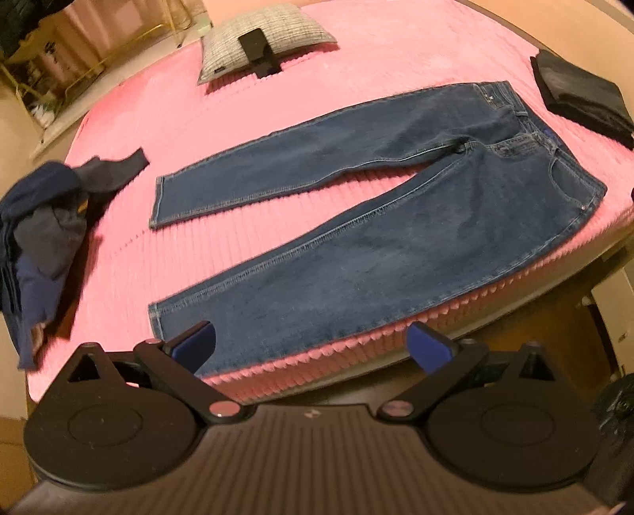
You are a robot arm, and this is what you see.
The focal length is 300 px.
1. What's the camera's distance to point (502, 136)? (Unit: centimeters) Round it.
Maybe 47cm.
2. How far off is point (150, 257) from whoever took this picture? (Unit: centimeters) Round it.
About 50cm.
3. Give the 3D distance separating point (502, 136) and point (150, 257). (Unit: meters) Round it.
0.73m
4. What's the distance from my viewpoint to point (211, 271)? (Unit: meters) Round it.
Somewhere near 0.46m.
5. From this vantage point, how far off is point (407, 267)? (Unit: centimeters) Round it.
Roughly 41cm.
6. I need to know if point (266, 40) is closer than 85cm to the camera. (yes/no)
Yes.
